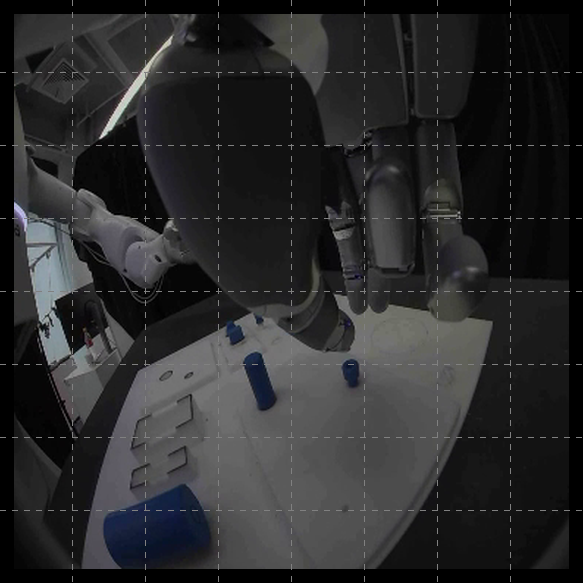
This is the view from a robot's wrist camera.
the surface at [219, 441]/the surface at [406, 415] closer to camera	surface at [406, 415]
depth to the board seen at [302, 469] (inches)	3.9
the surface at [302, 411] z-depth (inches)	5.4
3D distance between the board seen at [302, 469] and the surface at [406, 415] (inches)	2.6
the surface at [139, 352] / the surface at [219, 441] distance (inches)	16.8
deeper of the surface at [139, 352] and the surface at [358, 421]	surface at [139, 352]
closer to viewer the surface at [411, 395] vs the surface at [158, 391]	surface at [411, 395]
